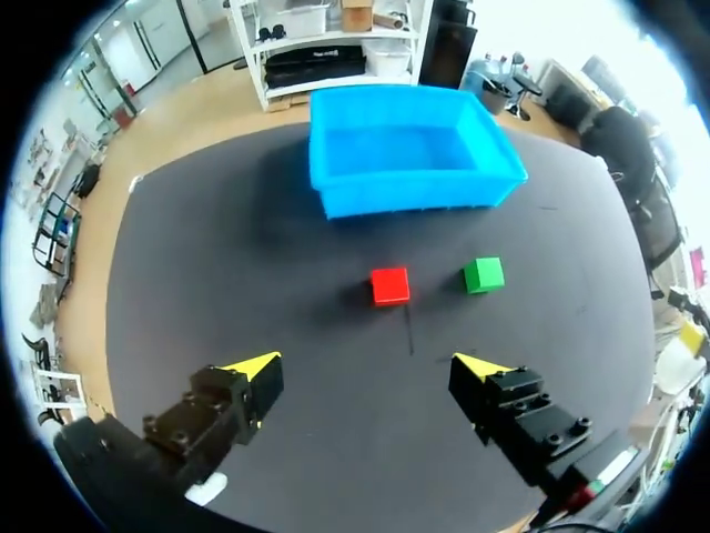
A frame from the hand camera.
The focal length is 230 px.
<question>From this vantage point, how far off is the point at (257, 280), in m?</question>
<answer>Around 0.229 m.</answer>
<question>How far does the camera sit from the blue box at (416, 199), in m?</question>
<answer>That's 0.230 m.</answer>
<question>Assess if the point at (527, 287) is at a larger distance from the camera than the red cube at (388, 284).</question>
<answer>yes</answer>
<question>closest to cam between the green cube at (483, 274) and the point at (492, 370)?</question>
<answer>The nearer one is the point at (492, 370).</answer>
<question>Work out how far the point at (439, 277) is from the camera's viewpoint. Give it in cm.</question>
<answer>About 23.3 cm from the camera.</answer>
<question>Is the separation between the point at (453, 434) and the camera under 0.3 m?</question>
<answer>yes</answer>
